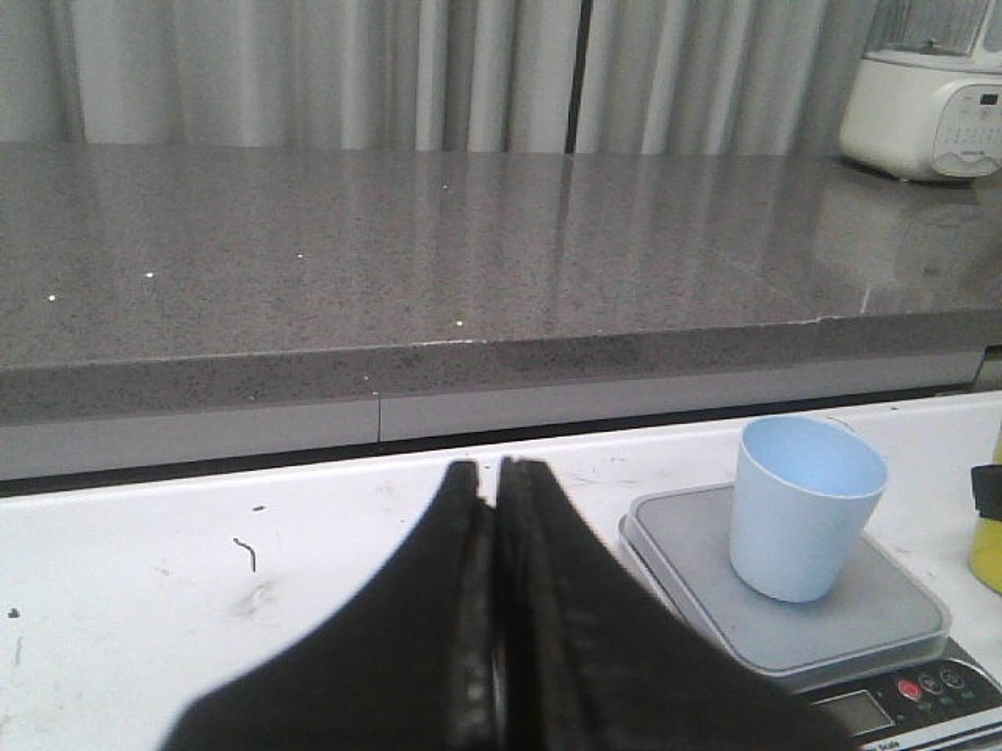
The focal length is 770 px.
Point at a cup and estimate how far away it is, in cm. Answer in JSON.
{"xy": [808, 528], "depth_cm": 39.4}
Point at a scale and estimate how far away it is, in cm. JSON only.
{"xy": [868, 650], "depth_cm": 40.3}
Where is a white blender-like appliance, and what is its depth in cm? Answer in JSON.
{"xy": [924, 110], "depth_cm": 112.6}
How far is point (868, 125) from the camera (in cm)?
121.5
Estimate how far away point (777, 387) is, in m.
0.689
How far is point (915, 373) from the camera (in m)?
0.737
